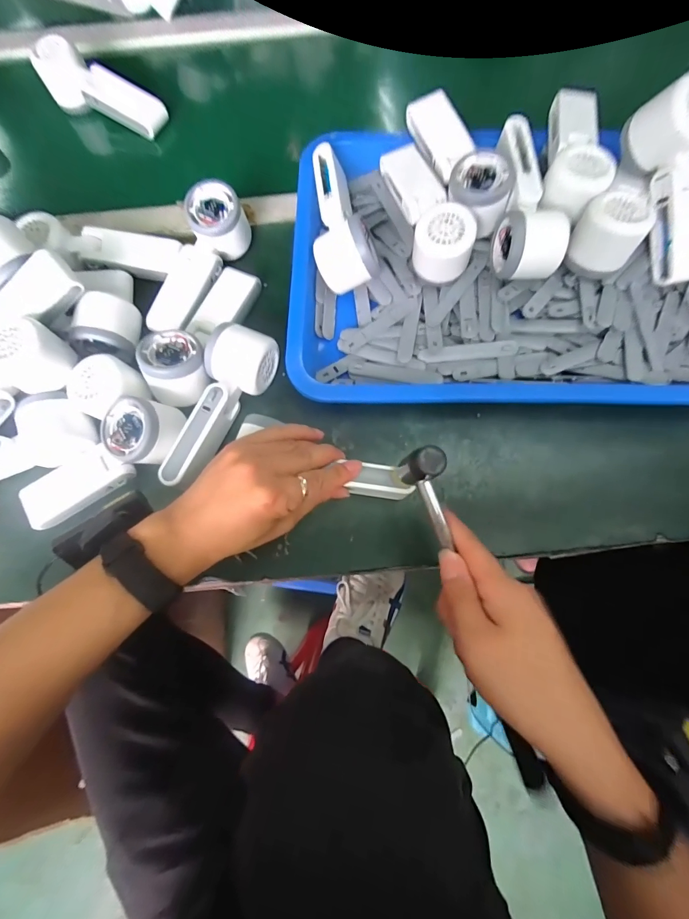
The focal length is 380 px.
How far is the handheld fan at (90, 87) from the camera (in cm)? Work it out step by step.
Endpoints: (30, 52), (157, 135)
Real size ~ 19.9 cm
Size in pixels = sqrt((157 - 30)**2 + (135 - 52)**2) = 152 px
Depth = focal length * real size / size in pixels = 380 * 19.9 / 152 = 49.7 cm
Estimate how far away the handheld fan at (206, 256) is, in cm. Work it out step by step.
Endpoints: (229, 185), (182, 329)
Real size ~ 16.6 cm
Size in pixels = sqrt((229 - 182)**2 + (329 - 185)**2) = 151 px
Depth = focal length * real size / size in pixels = 380 * 16.6 / 151 = 41.8 cm
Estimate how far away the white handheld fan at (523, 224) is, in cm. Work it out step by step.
Endpoints: (522, 115), (513, 281)
Real size ~ 16.8 cm
Size in pixels = sqrt((522 - 513)**2 + (281 - 115)**2) = 166 px
Depth = focal length * real size / size in pixels = 380 * 16.8 / 166 = 38.5 cm
